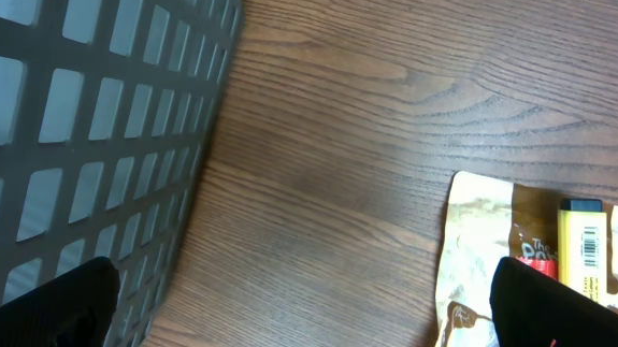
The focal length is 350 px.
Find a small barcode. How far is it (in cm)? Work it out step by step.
Position in the image: (590, 234)
Endpoints: (590, 227), (590, 265)
Span in pixels = 265 - 227 = 38 px
Physical span ≈ 2.5 cm
Depth = focal length · physical span / span in pixels = 350 · 2.5 / 38 = 23.0 cm
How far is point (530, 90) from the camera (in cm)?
26.0
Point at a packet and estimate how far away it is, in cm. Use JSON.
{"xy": [502, 216], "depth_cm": 25.7}
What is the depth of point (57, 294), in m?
0.072
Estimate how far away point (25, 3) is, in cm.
9.0
